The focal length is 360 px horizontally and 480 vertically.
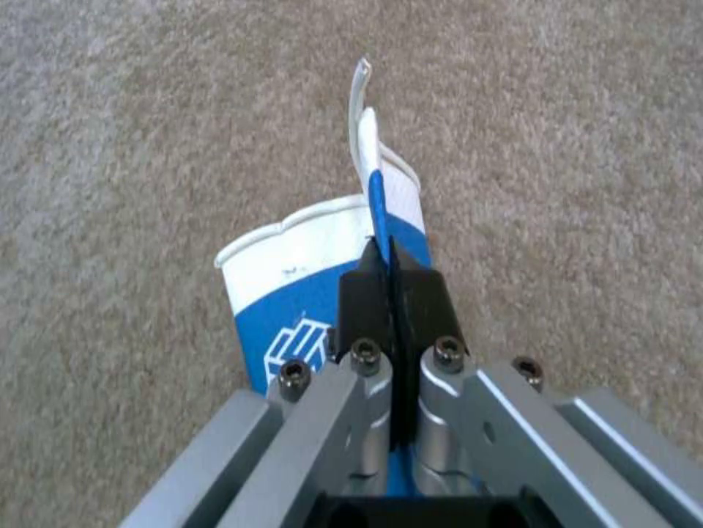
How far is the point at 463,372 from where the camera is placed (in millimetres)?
92

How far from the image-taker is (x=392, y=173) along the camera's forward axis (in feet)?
0.59

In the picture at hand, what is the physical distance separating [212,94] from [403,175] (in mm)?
139

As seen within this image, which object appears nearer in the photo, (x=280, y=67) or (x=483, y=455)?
(x=483, y=455)

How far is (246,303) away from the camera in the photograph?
6.45 inches

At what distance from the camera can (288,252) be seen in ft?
0.56

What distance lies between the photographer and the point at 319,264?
16.8 cm

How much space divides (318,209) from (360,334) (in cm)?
8.2

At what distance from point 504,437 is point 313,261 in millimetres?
112

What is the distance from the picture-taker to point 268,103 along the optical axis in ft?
0.77

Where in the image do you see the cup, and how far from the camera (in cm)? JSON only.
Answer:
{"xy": [315, 293], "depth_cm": 16.4}

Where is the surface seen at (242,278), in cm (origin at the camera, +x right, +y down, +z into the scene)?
(-5.3, 0.5, 16.7)

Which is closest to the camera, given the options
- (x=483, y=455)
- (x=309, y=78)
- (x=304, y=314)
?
(x=483, y=455)

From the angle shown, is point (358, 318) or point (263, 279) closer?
point (358, 318)

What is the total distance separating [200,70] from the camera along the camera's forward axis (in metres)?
0.24

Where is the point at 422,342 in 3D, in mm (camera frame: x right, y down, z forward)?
(19, 16, 99)

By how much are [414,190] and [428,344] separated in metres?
0.10

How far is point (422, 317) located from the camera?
107 millimetres
